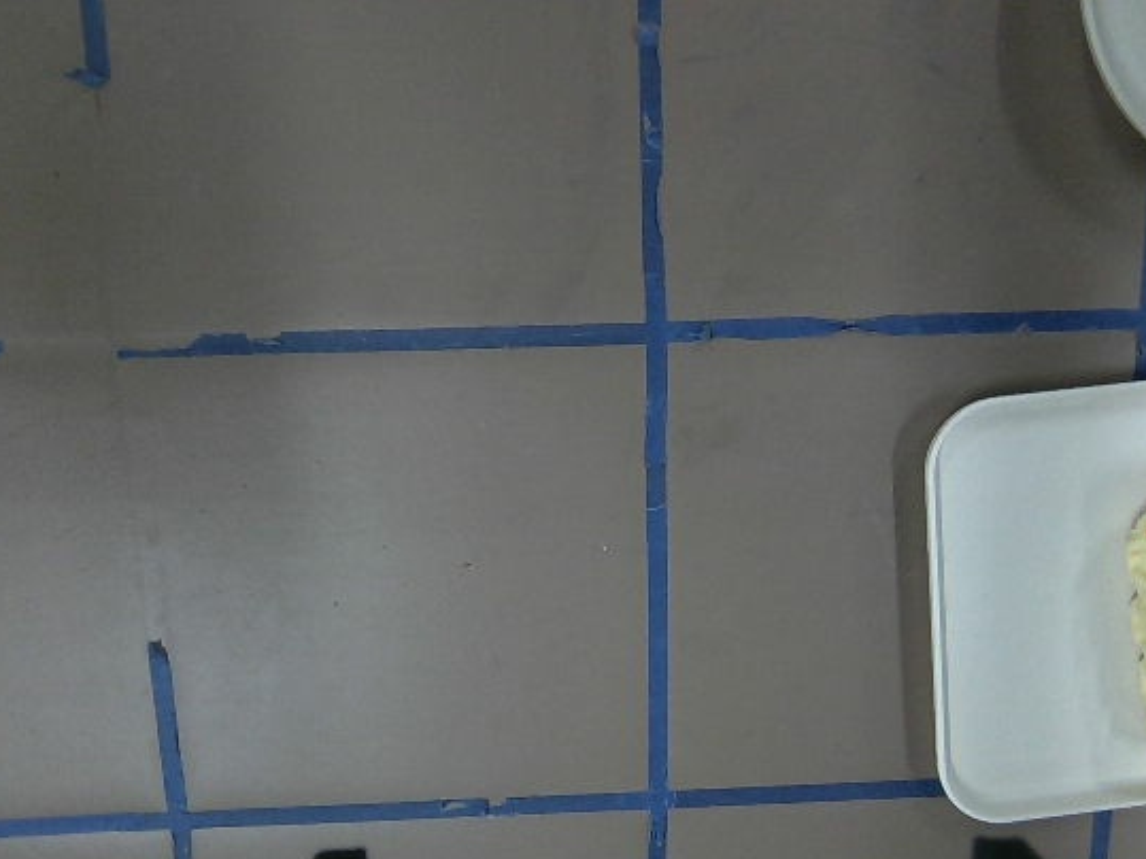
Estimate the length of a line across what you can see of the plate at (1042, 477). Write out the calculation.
True size ≈ 22.2 cm
Edges: (1094, 387), (1110, 807)
Size in pixels = √((1110 - 1094)² + (807 - 387)²) = 420 px
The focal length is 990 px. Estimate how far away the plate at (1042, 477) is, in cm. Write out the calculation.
Depth = focal length · true size / size in pixels = 990 · 22.2 / 420 = 52.3 cm
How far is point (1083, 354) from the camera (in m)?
0.476
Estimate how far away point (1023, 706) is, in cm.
50.9
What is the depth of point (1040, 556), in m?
0.493
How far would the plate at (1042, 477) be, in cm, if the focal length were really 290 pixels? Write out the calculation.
Depth = focal length · true size / size in pixels = 290 · 22.2 / 420 = 15.3 cm
